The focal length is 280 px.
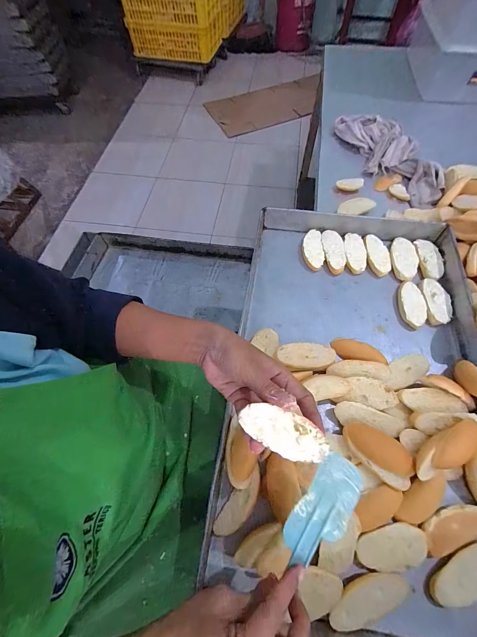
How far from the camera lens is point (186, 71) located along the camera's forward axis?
2168 millimetres

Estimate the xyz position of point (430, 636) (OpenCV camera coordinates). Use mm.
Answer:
(213, 351, 314)

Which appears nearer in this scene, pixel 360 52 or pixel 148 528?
pixel 148 528

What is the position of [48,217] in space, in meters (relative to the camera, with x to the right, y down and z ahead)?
(-1.045, -0.552, 1.559)

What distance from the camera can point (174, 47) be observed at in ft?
6.740

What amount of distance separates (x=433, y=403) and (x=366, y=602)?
0.253 meters

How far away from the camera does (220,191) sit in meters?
1.608

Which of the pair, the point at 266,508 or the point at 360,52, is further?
the point at 360,52

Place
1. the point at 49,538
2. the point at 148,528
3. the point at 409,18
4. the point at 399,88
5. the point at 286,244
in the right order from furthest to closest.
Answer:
the point at 409,18 → the point at 399,88 → the point at 286,244 → the point at 148,528 → the point at 49,538

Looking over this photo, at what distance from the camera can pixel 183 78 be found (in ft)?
7.147

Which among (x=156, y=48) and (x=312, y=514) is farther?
(x=156, y=48)

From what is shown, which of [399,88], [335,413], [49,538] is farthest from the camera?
[399,88]

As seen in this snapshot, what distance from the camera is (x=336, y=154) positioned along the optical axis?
0.755m

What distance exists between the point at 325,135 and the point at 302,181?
0.787m

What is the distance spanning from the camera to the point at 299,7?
1.991 meters

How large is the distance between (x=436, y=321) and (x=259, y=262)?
326 millimetres

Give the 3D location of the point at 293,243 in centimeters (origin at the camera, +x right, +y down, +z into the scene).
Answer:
(11.1, -15.3, 57.8)

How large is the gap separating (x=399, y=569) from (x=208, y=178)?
1.748 m

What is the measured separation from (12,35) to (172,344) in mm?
2524

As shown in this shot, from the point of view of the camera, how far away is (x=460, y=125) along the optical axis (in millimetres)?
856

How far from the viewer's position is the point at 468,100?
813 mm

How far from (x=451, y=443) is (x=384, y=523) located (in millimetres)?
128

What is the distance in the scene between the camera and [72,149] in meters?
1.847
